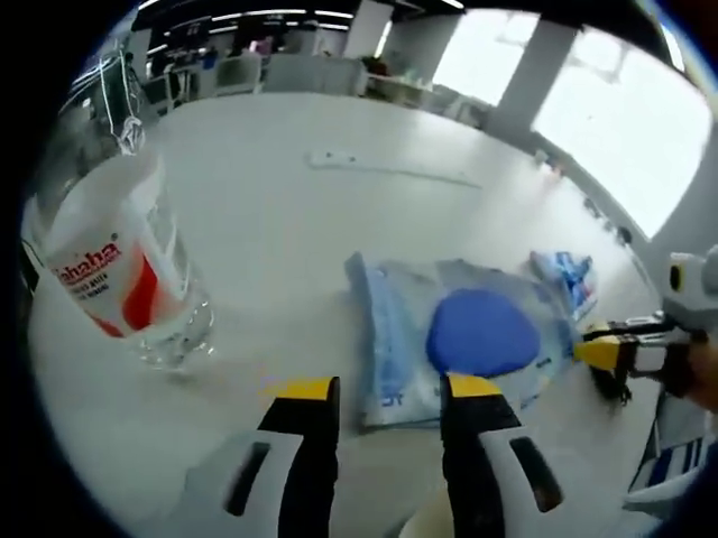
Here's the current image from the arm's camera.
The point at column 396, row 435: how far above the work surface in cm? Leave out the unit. 0
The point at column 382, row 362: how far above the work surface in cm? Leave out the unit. 2
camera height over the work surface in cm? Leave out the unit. 14
